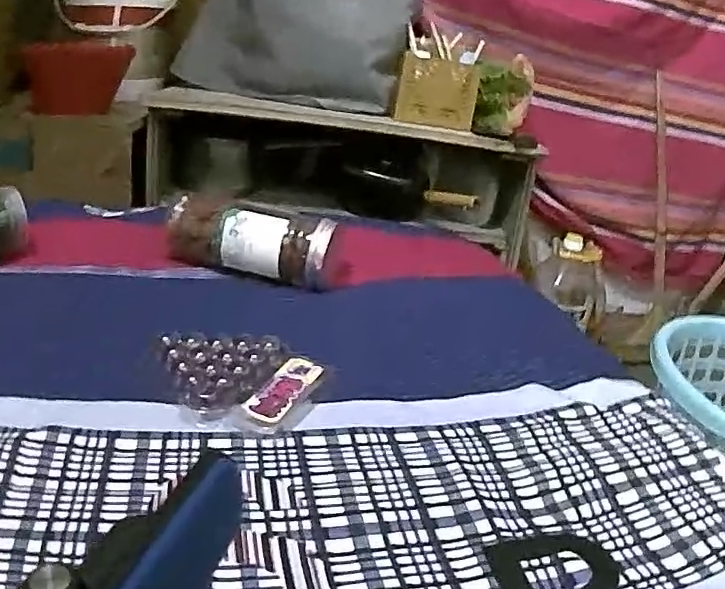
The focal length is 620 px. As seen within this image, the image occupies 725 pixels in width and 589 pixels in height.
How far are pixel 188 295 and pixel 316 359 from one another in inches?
4.93

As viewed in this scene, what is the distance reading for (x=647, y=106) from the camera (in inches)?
58.84

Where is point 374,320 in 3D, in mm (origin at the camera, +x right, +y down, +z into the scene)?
(9, 19, 445)

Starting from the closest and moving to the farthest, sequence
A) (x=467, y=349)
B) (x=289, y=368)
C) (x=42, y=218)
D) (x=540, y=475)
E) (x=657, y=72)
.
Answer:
(x=540, y=475) → (x=289, y=368) → (x=467, y=349) → (x=42, y=218) → (x=657, y=72)

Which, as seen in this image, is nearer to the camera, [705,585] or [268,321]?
[705,585]

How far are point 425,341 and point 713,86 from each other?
5.045 ft

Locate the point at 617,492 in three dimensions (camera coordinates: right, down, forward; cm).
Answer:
(12.5, 10.2, 28.0)

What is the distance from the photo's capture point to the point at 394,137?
45.87 inches

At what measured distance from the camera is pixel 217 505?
3.96 inches

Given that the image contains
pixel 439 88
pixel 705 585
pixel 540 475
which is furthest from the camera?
pixel 439 88

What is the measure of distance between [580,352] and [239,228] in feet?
0.90

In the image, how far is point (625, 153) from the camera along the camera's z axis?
5.013 ft

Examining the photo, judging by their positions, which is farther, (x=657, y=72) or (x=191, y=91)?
(x=657, y=72)

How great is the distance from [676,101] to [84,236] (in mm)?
1562

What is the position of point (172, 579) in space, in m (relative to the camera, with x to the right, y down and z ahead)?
(-0.031, 0.043, 0.084)

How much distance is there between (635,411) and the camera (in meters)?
0.35

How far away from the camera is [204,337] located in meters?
0.39

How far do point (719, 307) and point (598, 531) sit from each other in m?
1.76

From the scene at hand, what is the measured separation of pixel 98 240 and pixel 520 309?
36.7 cm

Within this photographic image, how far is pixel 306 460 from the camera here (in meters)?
0.30

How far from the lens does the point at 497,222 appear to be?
1207 millimetres

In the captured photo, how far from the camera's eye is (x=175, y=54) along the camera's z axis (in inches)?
48.72

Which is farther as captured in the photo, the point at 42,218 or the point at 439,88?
the point at 439,88
